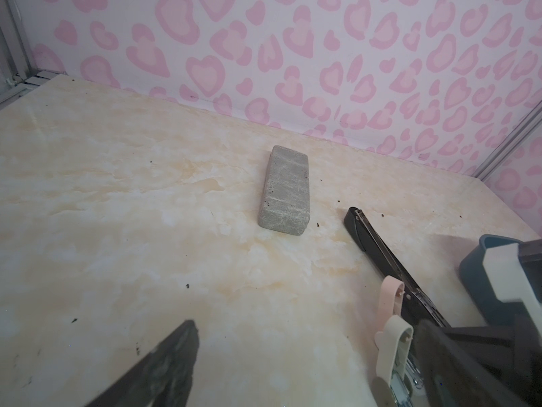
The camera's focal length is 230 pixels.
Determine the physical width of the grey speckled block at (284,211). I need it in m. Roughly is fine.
About 0.07 metres
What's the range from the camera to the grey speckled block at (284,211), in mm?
About 297 millimetres
